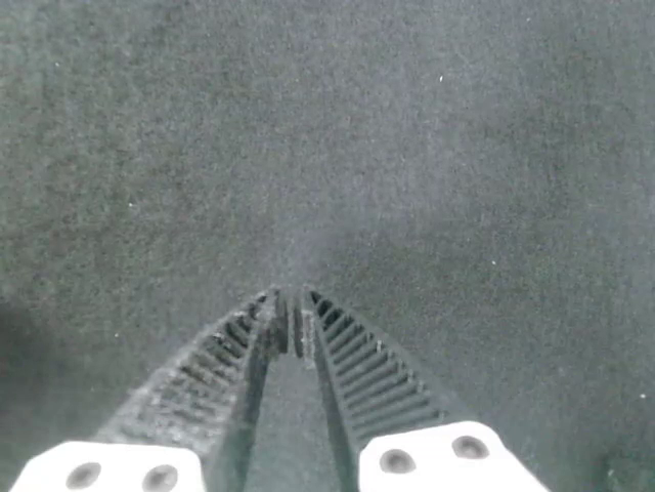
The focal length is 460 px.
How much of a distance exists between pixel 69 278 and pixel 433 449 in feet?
0.478

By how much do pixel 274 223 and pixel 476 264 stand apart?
0.258 ft

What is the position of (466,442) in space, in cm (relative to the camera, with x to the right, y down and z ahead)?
(2.5, 3.5, 8.0)

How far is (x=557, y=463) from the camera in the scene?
0.561ft

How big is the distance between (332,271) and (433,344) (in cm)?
4.6

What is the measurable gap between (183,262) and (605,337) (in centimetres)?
16.2

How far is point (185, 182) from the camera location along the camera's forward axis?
0.579 feet

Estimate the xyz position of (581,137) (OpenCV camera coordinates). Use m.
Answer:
(0.104, -0.041, 0.187)

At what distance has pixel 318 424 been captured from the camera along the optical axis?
167 millimetres

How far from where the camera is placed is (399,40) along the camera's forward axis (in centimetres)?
18.9

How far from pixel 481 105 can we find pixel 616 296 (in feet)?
0.298

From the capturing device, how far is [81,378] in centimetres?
16.6

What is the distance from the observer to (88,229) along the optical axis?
17.2 cm

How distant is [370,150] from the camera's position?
0.597 ft

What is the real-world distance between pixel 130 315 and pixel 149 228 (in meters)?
0.032

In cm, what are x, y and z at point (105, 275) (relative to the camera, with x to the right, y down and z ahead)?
(-7.9, 1.3, 17.1)

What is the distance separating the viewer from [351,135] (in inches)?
7.18

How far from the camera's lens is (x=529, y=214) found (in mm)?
182
